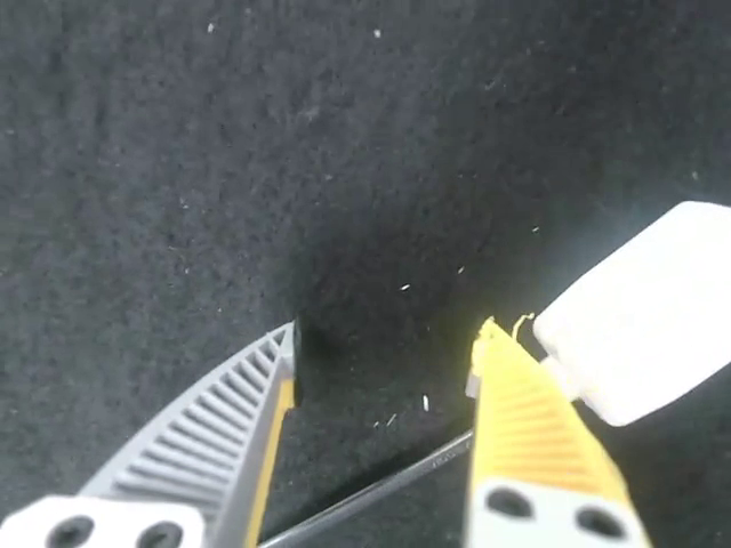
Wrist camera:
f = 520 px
Tell me how far into the scene pixel (74, 379) sits, measured from the camera. -> ~5in.
Between the outlet block seen at (645, 325) and the screwdriver seen at (366, 494), what's closest to the camera? -> The outlet block.
how far away is pixel (671, 325) from the camera in this shot -> ~4in.
Please report the distance between the lens and pixel (620, 194). -> ~5in.
From where this photo was taken, how far away is pixel (324, 438)? -> ~5in.
which one closer to camera, pixel (596, 492) or pixel (243, 198)? -> Pixel (596, 492).
